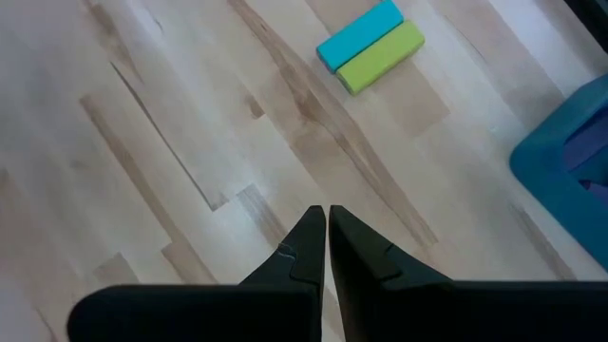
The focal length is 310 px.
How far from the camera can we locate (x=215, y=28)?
278 millimetres

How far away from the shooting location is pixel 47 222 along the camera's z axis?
0.273m

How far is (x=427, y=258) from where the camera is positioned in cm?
26.2

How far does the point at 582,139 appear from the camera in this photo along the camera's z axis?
250 mm

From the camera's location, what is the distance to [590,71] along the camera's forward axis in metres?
0.266

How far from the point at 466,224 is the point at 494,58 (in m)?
0.148

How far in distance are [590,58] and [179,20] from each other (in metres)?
0.365

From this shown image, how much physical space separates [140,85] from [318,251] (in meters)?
0.271

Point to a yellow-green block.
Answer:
(382, 57)

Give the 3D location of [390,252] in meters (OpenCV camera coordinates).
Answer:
(0.021, 0.020, 0.072)

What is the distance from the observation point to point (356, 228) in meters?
0.087

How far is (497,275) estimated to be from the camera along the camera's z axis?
26.0 cm

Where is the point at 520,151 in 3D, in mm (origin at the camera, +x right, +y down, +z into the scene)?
(178, -14, 250)

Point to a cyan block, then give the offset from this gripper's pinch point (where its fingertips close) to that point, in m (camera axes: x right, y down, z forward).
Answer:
(360, 37), offset (0.038, -0.129, 0.150)

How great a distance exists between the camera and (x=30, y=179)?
275 millimetres

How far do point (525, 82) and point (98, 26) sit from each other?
15.26 inches
